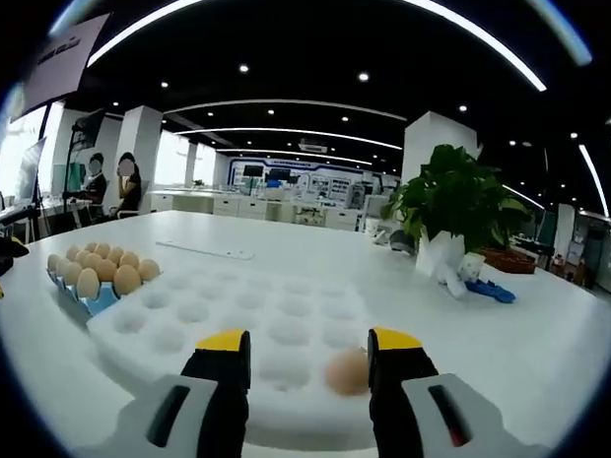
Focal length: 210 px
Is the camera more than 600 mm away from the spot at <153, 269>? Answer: no
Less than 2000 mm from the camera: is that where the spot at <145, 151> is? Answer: no
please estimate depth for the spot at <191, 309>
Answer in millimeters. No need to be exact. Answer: 193 mm
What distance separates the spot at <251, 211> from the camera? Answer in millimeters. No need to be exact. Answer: 2751 mm
